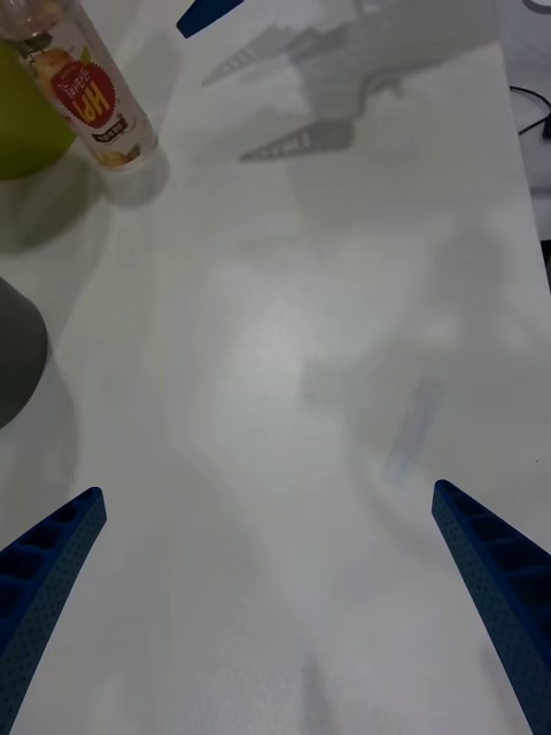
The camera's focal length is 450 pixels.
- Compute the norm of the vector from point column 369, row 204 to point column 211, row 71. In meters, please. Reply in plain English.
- In the real scene, point column 369, row 204 and point column 211, row 71 are separated by 0.246 meters, point to point.
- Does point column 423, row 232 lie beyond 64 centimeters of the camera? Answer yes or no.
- No
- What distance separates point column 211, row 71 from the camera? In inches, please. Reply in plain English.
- Point column 211, row 71 sits 18.7 inches from the camera.
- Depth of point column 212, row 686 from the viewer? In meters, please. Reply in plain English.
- Point column 212, row 686 lies at roughly 0.297 meters from the camera.
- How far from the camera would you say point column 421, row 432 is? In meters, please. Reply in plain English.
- Point column 421, row 432 appears at a camera distance of 0.321 meters.
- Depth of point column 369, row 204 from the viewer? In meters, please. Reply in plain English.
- Point column 369, row 204 appears at a camera distance of 0.384 meters.
